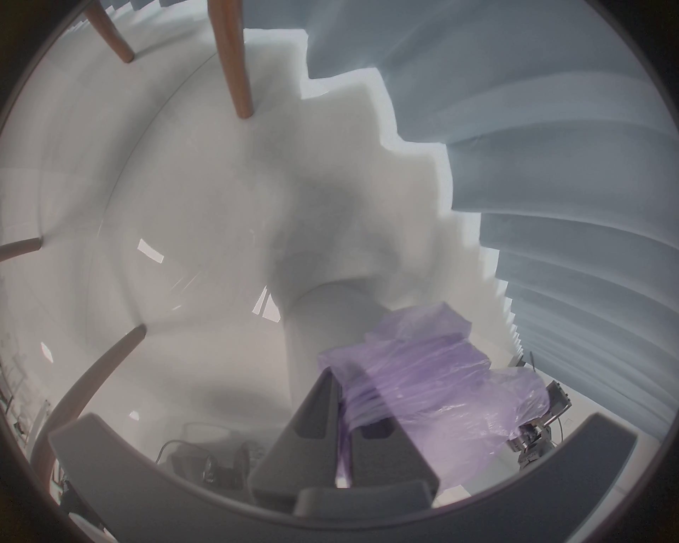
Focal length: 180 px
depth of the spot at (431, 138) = 11.1 inches
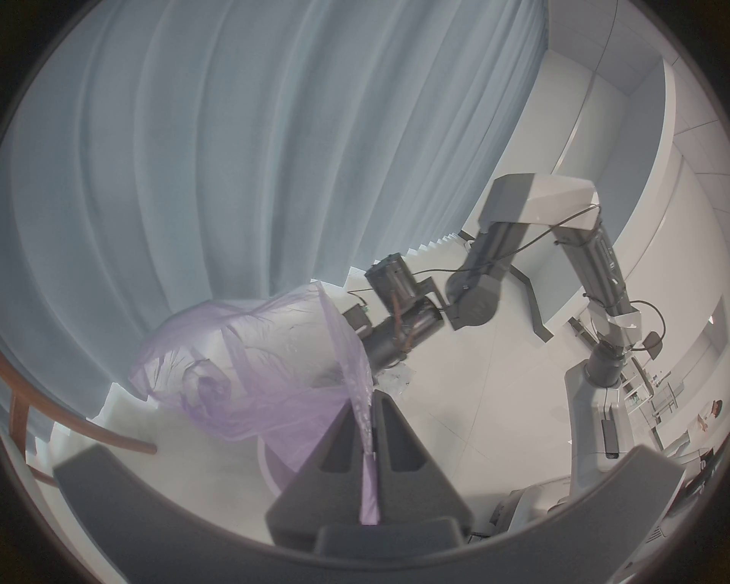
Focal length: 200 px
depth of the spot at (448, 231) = 69.9 inches
